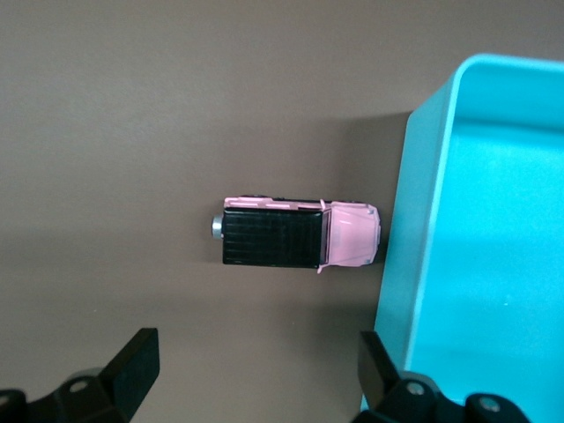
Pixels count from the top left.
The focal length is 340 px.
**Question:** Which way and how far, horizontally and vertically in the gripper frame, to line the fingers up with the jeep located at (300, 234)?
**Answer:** right: 2.4 cm, up: 3.3 cm

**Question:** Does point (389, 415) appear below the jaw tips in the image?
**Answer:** yep

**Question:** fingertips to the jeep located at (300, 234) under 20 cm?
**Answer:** yep

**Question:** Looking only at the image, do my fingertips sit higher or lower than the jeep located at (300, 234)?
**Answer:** lower

